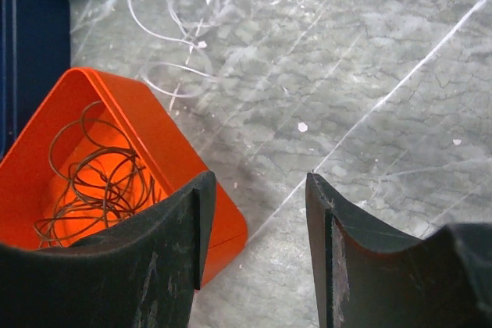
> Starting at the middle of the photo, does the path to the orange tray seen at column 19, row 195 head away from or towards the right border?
away from
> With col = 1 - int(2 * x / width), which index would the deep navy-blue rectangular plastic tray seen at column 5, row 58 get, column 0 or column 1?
column 1
